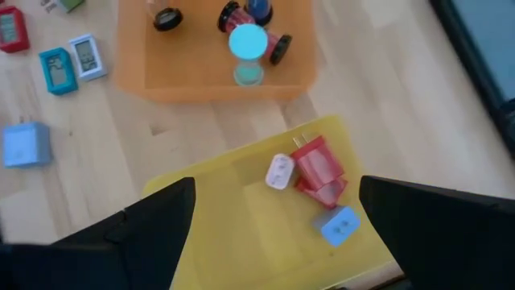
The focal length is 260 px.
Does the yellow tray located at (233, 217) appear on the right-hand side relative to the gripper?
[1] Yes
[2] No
2

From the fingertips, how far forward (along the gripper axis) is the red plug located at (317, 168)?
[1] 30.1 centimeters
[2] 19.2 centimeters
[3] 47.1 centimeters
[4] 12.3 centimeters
2

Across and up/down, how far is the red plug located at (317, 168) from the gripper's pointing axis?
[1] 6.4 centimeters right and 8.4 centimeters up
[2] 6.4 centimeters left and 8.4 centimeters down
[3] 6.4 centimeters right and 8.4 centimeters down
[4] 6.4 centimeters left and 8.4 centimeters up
3

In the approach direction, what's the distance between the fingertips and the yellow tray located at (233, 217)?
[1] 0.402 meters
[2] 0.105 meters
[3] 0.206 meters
3

